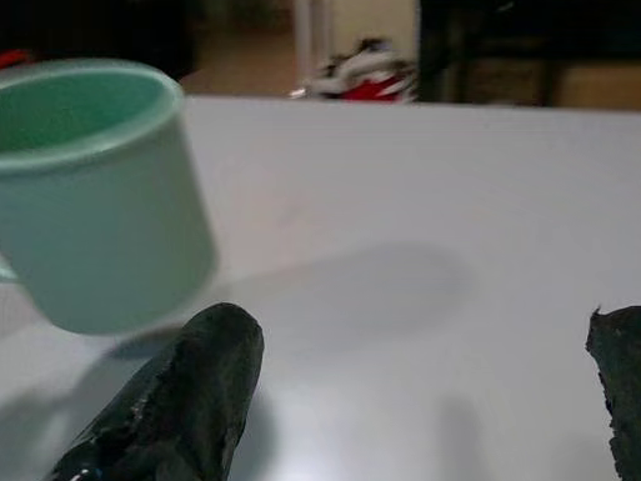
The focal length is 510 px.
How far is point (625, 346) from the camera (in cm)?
8.6
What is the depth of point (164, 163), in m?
0.19
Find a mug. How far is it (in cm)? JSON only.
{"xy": [94, 195], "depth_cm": 17.5}
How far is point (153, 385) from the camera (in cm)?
6.8
